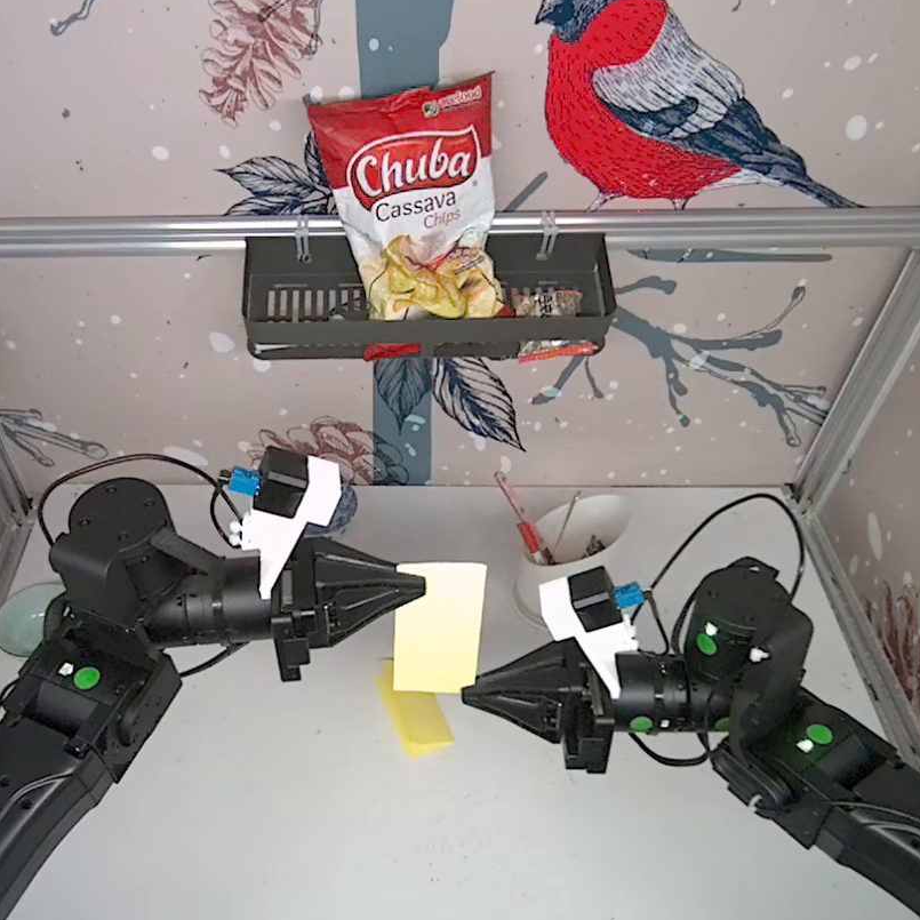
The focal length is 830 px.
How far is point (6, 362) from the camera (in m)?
1.10
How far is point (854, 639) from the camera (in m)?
1.10
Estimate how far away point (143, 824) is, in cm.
92.6
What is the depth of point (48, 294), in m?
1.04
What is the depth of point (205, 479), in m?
0.45
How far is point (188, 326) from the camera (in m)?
1.08
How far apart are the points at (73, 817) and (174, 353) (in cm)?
75.6
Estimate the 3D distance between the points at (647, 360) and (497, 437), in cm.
23.1
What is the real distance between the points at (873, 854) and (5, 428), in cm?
113.8
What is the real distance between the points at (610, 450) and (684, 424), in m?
0.11
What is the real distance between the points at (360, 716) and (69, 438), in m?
0.60
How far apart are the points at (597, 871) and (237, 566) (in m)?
0.57
